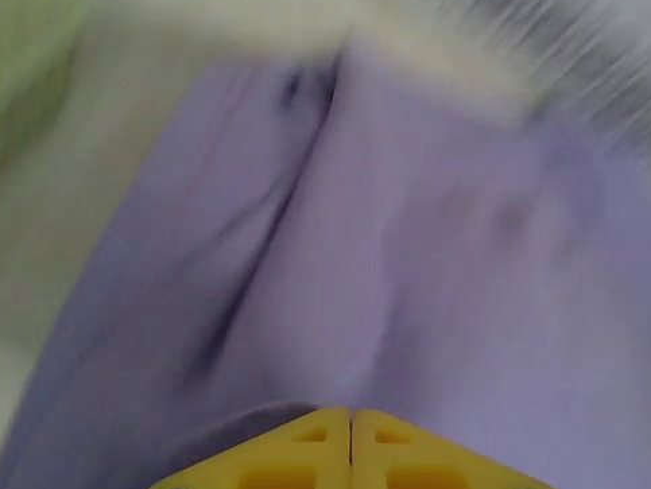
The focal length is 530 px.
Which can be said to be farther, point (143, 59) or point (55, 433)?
point (143, 59)

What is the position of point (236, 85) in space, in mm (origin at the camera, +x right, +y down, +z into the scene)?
(-61, -109, 365)

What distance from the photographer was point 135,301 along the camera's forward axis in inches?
11.26

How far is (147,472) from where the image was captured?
0.252m

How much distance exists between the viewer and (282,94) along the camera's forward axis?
372 millimetres

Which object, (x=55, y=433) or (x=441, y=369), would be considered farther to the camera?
(x=441, y=369)

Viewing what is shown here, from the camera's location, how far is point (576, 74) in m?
0.520

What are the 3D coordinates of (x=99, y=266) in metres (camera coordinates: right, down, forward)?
(-0.120, 0.011, 0.285)

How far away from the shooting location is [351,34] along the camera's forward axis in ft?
1.502

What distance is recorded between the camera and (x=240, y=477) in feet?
0.236

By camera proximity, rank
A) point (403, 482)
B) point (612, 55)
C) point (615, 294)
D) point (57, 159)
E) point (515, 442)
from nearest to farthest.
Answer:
point (403, 482)
point (57, 159)
point (515, 442)
point (615, 294)
point (612, 55)

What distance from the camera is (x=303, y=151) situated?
13.96 inches

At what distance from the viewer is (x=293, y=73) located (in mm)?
385

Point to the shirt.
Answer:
[464,267]

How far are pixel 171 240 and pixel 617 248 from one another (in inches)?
15.62

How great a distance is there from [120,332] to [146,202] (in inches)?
3.01

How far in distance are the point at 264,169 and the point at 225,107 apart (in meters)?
0.053

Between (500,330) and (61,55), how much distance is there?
30.8cm
